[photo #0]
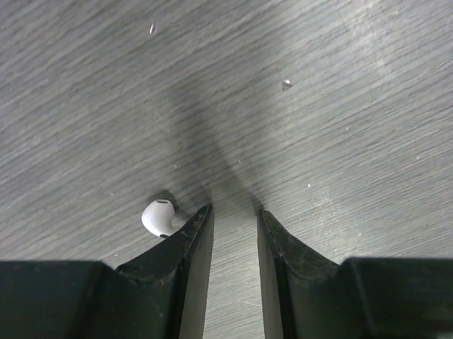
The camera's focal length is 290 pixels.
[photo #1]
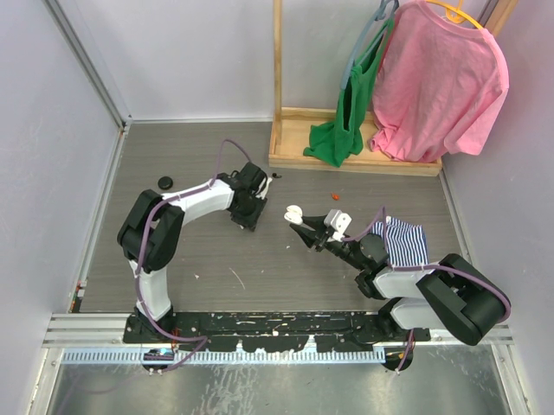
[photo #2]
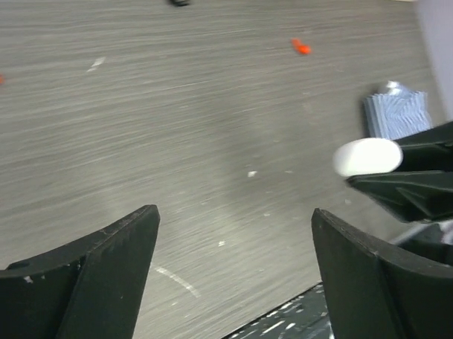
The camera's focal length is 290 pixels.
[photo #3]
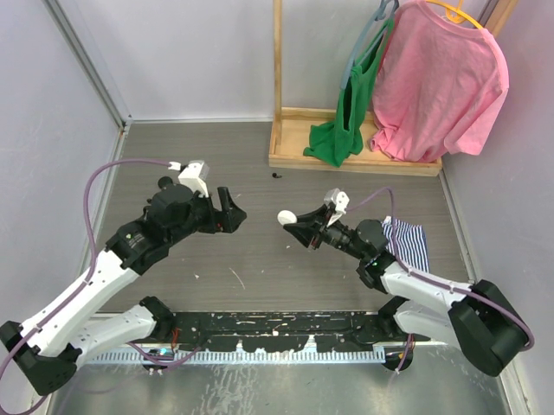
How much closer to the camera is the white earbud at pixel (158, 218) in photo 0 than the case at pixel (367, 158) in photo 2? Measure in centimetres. 8.5 cm
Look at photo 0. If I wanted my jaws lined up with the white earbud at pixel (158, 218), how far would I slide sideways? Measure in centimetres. 3.5 cm to the left
